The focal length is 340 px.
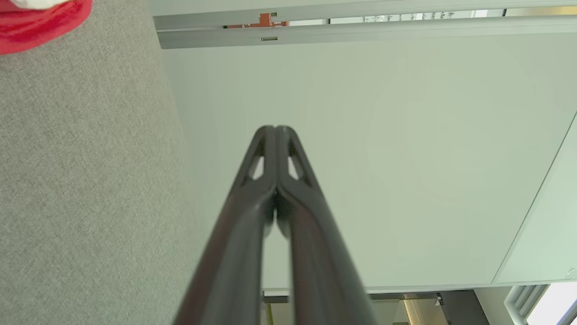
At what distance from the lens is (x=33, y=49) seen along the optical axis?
0.180 m

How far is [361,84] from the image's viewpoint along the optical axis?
0.766 meters

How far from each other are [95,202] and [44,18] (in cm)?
13.5

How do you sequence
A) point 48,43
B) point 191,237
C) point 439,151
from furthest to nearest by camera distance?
point 439,151
point 191,237
point 48,43

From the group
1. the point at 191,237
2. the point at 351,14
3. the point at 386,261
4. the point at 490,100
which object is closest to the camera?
the point at 191,237

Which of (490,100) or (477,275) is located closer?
(490,100)

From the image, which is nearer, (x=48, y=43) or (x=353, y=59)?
(x=48, y=43)

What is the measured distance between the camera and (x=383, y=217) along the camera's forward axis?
1.042 meters

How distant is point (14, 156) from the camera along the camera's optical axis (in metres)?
0.173

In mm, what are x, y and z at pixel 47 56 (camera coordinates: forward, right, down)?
(191, -151, -66)

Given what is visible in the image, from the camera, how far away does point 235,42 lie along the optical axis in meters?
0.695

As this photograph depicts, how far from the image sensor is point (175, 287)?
0.420 metres

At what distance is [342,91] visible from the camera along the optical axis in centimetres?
77.7

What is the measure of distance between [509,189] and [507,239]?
0.681ft

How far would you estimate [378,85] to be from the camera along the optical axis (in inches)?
30.29

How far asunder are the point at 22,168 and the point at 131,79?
0.472 feet

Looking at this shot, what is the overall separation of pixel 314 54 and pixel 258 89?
15.3 cm

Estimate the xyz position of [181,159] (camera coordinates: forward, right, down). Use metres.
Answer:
(0.449, -0.144, -0.004)

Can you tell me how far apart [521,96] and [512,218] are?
0.397 m

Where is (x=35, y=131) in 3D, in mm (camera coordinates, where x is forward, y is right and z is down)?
(186, -150, -18)

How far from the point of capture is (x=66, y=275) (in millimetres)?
220

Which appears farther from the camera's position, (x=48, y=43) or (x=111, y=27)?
(x=111, y=27)

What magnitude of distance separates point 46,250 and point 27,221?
0.025m
